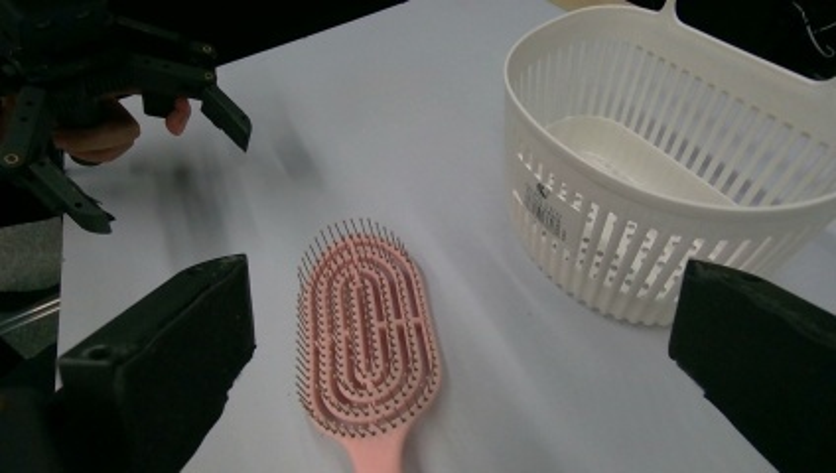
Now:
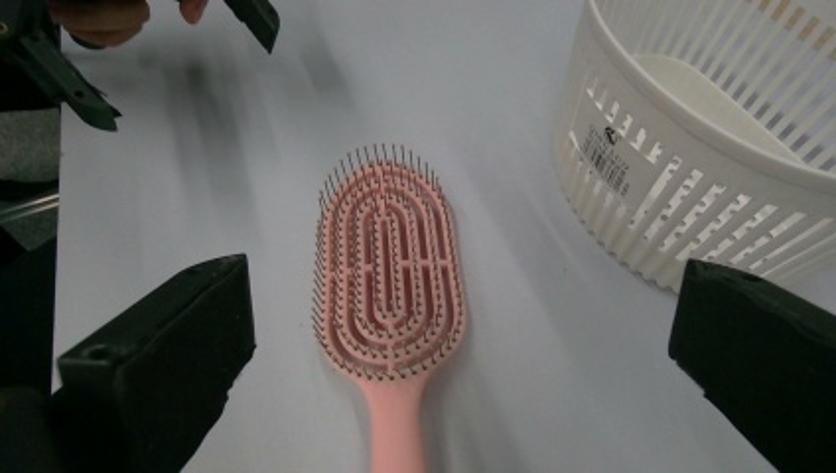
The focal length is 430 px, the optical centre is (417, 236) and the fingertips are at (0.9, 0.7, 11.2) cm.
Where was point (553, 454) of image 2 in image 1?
out of view
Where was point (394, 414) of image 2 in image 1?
[377, 468]
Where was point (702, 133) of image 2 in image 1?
[605, 182]
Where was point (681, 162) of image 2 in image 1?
[598, 207]
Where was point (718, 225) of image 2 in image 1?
[645, 256]
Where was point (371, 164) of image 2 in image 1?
[343, 238]
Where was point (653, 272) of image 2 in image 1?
[607, 306]
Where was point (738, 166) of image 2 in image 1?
[640, 206]
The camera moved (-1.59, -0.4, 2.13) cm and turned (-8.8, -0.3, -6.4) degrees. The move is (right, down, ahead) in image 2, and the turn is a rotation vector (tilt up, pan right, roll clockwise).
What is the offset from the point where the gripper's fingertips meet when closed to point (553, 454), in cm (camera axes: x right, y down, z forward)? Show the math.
Match in image 1: out of view, so can't triangulate
Depth by eye ≈ 18.0 cm
Right of the camera = (x − centre x) × depth / focal length = (553 − 417) × 18.0 / 430 = 5.7 cm
Down from the camera = (y − centre y) × depth / focal length = (454 − 236) × 18.0 / 430 = 9.1 cm
Offset = (right, down, depth) − fingertips = (5.7, 9.1, 18.0) − (0.9, 0.7, 11.2) = (4.8, 8.4, 6.8) cm
If I closed now, would that point be between the fingertips? no
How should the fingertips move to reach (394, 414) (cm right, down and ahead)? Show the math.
Match in image 1: (377, 468)
Lens distortion: small
Without the rotation = (377, 468) rotated by (8.8, 0.3, 6.4) degrees = (361, 383)
Parallax in x = 361 − 394 = -33 px
Pixels from centre = 361 − 417 = -56 px
Depth = (focal length × move right − pixels from centre × move ahead) / parallax = (430 × (-1.59) − (-56) × 2.13) / (-33) = (-683.7 − (-119.28)) / (-33) = -564.42 / (-33) = 17.1 cm
Right of the camera = (x − centre x) × depth / focal length = (394 − 417) × 17.1 / 430 = -0.9 cm
Down from the camera = (y − centre y) × depth / focal length = (414 − 236) × 17.1 / 430 = 7.1 cm
Offset = (right, down, depth) − fingertips = (-0.9, 7.1, 17.1) − (0.9, 0.7, 11.2) = (-1.8, 6.4, 5.9) cm
If I closed now, would that point be between the fingertips? no
